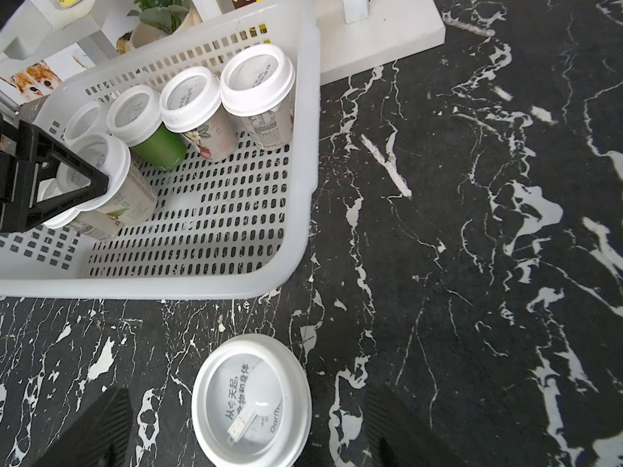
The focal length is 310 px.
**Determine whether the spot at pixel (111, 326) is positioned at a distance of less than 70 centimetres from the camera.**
yep

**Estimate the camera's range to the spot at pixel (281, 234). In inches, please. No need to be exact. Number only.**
12

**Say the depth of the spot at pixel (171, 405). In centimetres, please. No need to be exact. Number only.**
26

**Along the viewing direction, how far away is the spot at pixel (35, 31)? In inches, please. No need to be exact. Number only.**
7

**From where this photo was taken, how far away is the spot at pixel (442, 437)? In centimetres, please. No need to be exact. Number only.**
22

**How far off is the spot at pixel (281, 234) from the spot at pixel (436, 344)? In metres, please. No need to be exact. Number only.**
0.15

